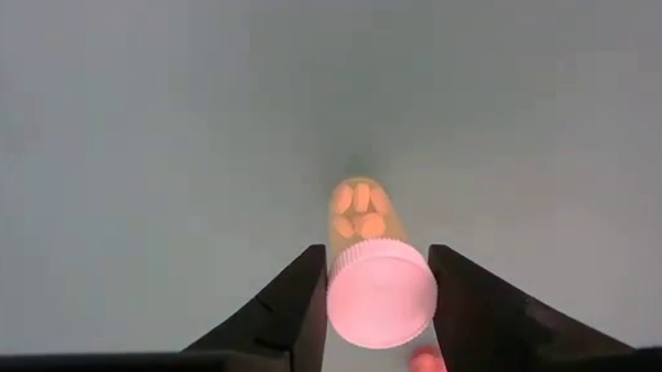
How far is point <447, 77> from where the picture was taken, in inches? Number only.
5.2
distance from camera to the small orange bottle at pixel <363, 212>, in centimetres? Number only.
12.3
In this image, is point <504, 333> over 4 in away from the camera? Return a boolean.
False
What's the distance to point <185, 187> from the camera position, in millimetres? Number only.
160
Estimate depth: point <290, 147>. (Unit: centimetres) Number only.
14.9
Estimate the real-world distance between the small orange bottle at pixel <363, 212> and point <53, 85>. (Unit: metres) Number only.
0.121
